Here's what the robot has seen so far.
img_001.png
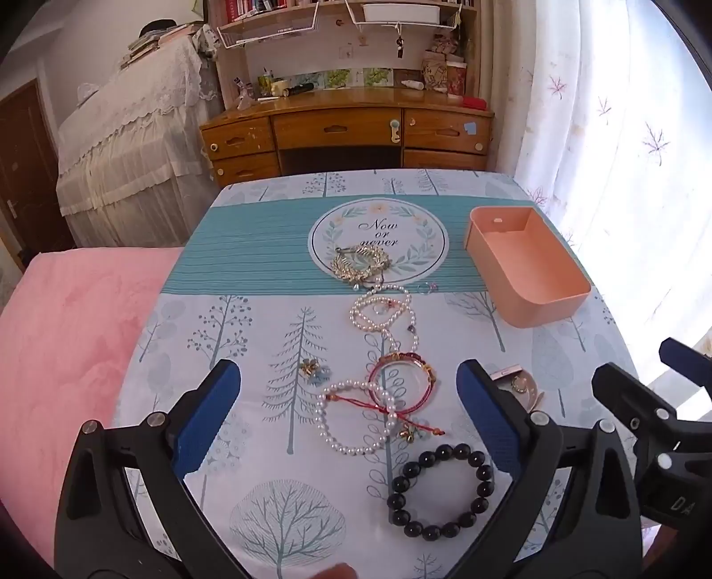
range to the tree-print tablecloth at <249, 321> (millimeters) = 308
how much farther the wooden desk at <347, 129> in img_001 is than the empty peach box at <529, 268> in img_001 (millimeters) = 587
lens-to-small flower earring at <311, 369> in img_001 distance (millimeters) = 247
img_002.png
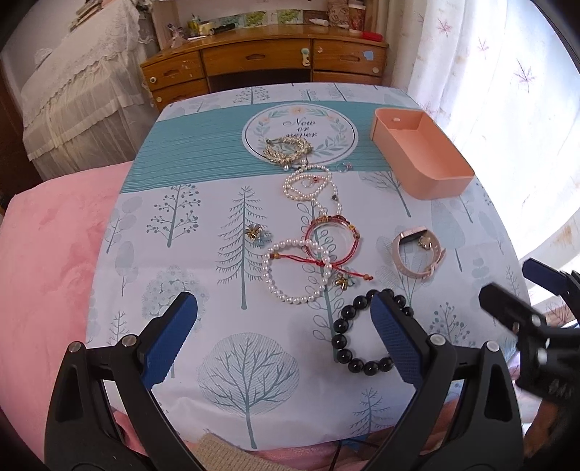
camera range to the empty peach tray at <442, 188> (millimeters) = 257
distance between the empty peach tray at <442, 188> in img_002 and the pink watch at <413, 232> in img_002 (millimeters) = 104
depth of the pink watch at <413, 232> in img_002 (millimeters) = 226
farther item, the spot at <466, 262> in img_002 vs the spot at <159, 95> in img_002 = spot at <159, 95> in img_002
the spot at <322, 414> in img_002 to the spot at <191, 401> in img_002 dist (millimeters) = 133
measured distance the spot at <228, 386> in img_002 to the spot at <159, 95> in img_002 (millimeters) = 1273
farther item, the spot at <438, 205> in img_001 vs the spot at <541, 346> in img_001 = spot at <438, 205> in img_001
